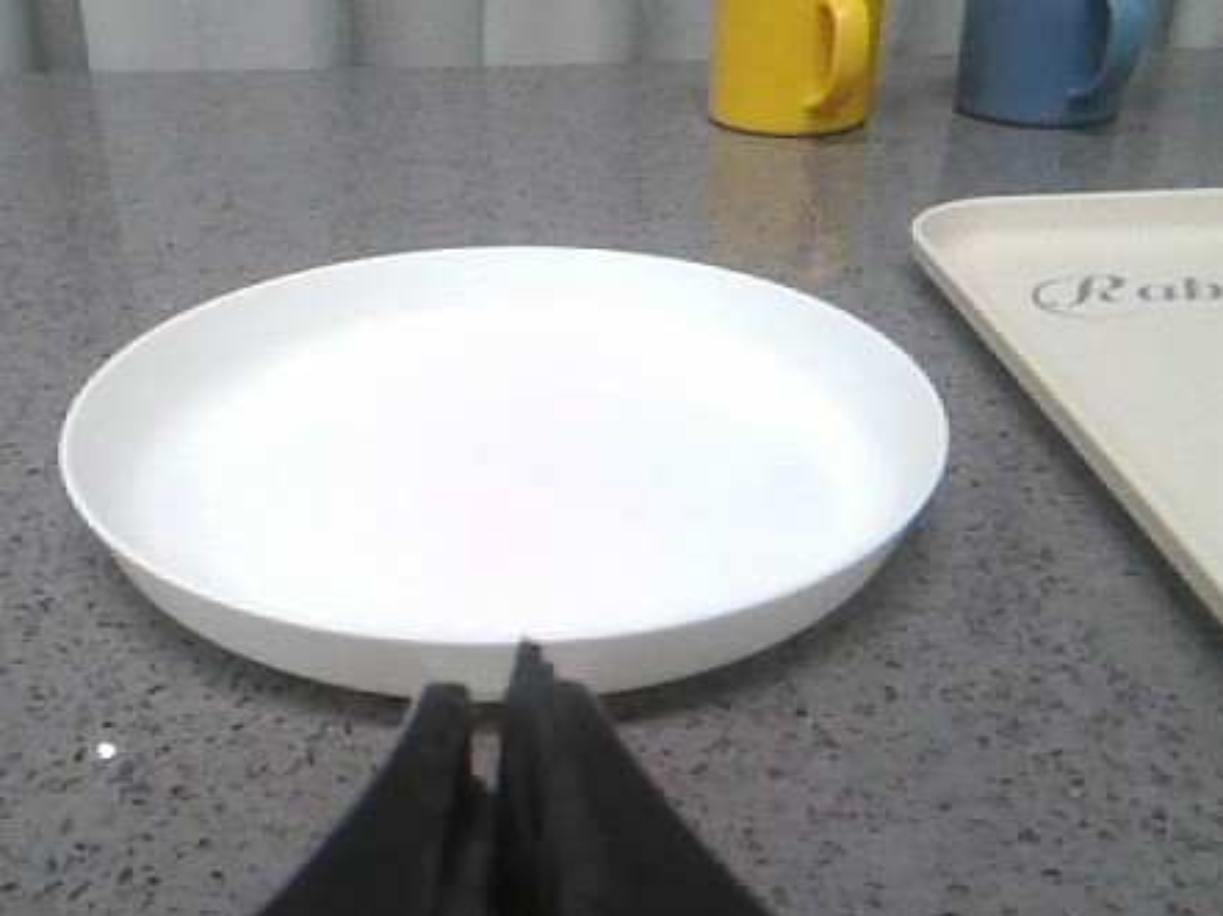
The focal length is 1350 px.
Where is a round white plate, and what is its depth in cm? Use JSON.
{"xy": [388, 469], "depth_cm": 30.7}
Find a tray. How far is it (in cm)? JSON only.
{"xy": [1202, 336], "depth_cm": 35.8}
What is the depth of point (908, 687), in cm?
23.4
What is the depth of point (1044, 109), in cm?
56.1
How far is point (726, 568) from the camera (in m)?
0.27
